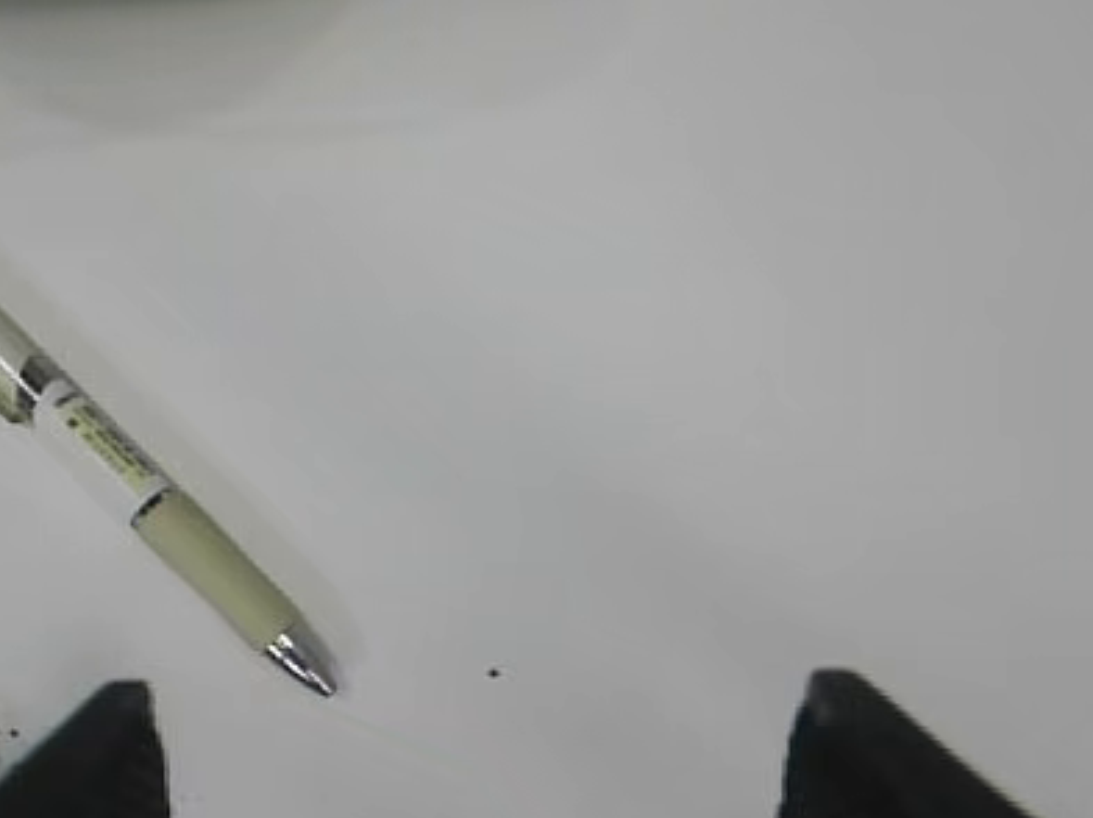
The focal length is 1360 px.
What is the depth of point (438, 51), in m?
0.30
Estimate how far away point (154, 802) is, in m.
0.11
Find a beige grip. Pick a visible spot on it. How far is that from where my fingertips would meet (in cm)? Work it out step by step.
Where the fingertips would meet: pixel (466, 716), depth: about 12.1 cm
Beige grip: pixel (179, 530), depth: about 28.1 cm
Forward = object depth - fingertip depth = 28.1 - 12.1 = 16.0 cm
Right of the fingertips: about -6.1 cm
Down from the fingertips: about -0.5 cm
Total distance = sqrt(forward^2 + right^2 + down^2) = sqrt(16.0^2 + (-6.1)^2 + (-0.5)^2) = 17.1 cm
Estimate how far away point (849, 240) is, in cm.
29.4
